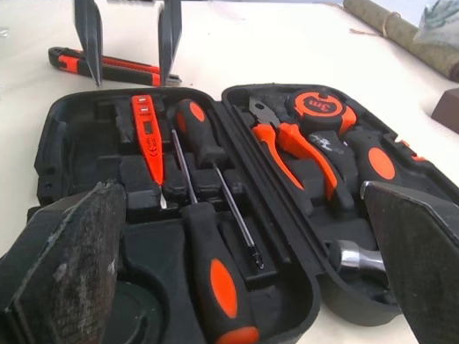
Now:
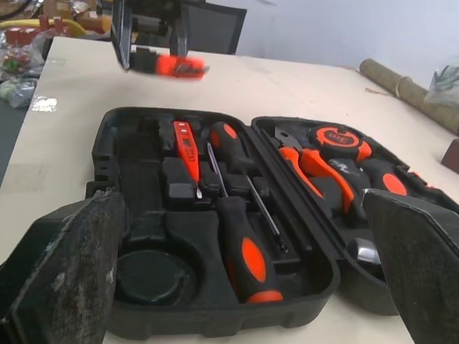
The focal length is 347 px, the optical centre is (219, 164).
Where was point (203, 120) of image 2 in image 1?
[167, 97]
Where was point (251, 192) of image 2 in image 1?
[222, 190]
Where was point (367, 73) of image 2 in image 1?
[352, 9]
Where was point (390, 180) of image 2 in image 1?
[377, 156]
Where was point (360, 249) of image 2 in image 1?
[344, 253]
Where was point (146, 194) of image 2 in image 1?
hidden
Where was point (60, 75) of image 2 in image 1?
[3, 50]
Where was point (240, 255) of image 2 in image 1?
[209, 283]
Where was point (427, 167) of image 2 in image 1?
[416, 127]
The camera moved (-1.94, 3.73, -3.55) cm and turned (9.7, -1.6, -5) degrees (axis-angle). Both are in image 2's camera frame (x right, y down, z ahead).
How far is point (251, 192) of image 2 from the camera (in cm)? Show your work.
Same point in image 1: (222, 190)
Lens distortion: small
Corrected for the turn = (222, 190) rotated by (-9.7, 1.6, 5) degrees = (227, 251)
Shift in y = 251 - 192 = 59 px
Pixels from centre = 251 - 164 = 87 px
Depth = (focal length * move down - pixels from centre * move ahead) / shift = (347 * 3.73 - 87 * (-3.55)) / 59 = (1294.31 - (-308.85)) / 59 = 1603.16 / 59 = 27.2 cm
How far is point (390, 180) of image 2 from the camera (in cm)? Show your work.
Same point in image 1: (377, 156)
Lens distortion: small
Corrected for the turn = (377, 156) rotated by (-9.7, 1.6, 5) degrees = (389, 230)
Shift in y = 230 - 180 = 50 px
Pixels from centre = 230 - 164 = 66 px
Depth = (focal length * move down - pixels from centre * move ahead) / shift = (347 * 3.73 - 66 * (-3.55)) / 50 = (1294.31 - (-234.3)) / 50 = 1528.61 / 50 = 30.6 cm
